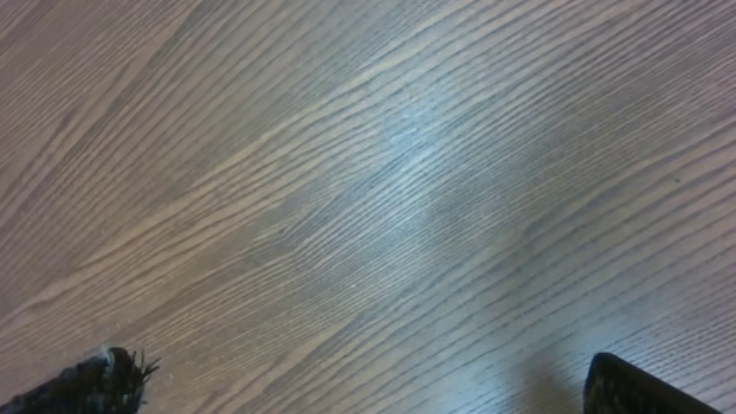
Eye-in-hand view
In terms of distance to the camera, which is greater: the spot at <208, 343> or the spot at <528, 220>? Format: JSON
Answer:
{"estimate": "spot at <208, 343>"}
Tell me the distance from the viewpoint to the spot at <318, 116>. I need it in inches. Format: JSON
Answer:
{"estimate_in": 14.0}
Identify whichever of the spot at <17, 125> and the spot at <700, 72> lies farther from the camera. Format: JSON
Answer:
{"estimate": "spot at <17, 125>"}
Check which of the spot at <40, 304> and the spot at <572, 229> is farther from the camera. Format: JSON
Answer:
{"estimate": "spot at <40, 304>"}
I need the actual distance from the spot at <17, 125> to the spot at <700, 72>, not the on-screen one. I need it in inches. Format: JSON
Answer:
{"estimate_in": 22.1}
